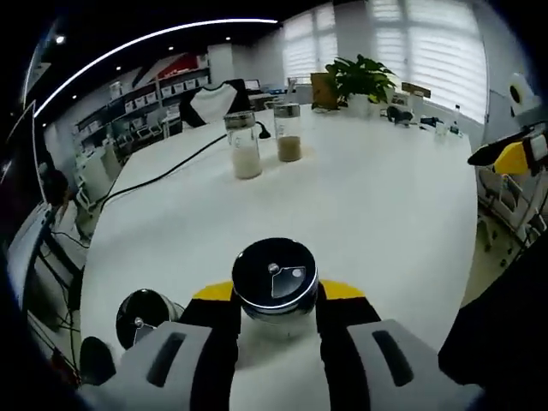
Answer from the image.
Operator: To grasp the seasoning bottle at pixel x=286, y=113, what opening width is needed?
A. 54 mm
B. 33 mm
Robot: A
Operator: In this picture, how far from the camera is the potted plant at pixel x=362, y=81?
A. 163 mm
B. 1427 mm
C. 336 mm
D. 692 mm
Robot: D
